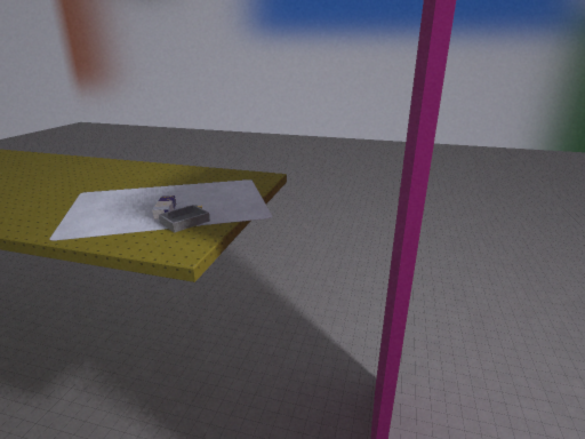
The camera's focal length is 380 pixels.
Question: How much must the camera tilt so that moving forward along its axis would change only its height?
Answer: Approximately 66 deg.

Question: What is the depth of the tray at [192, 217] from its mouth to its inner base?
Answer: Approximately 0.6 inches.

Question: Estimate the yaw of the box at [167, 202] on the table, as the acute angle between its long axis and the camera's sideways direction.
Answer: Approximately 85 deg.

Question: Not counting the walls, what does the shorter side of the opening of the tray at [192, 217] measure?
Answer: Approximately 2.2 inches.

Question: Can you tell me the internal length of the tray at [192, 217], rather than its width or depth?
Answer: Approximately 3.0 inches.

